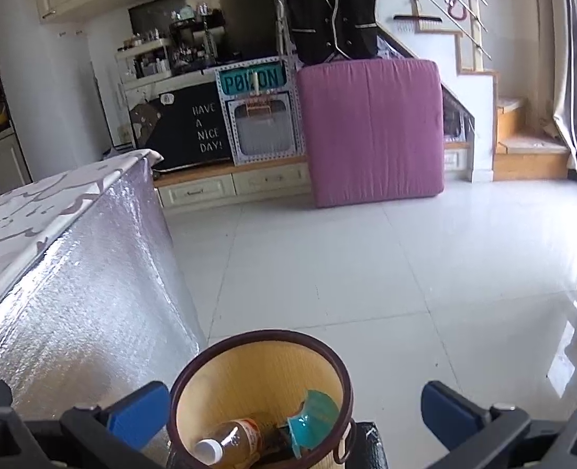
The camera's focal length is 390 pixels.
How far back from the lens is pixel <340, 120>?
A. 1.89 meters
B. 3.84 meters
C. 0.93 meters
A
Find the distance between pixel <35, 273> and the camera.
A. 0.36 meters
B. 0.24 meters
C. 0.16 meters
D. 0.10 meters
A
Tell me if pixel <65, 281> is farther away than pixel <334, 232>.
A. Yes
B. No
B
